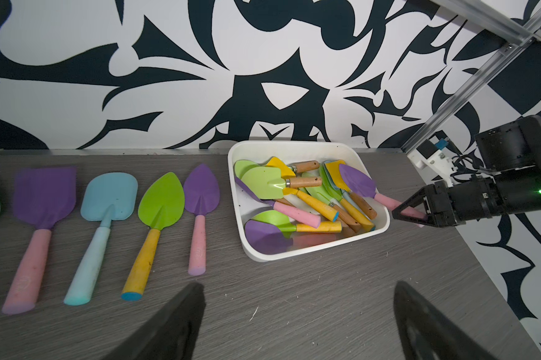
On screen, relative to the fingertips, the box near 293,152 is higher.
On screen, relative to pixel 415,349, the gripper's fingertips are higher.
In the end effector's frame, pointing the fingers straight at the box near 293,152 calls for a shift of 0.1 cm left and 9.5 cm down.
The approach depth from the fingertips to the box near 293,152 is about 43.9 cm.
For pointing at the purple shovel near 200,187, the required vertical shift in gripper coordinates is down.
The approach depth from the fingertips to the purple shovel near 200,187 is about 31.6 cm.
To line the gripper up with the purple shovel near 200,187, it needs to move 19.5 cm left.
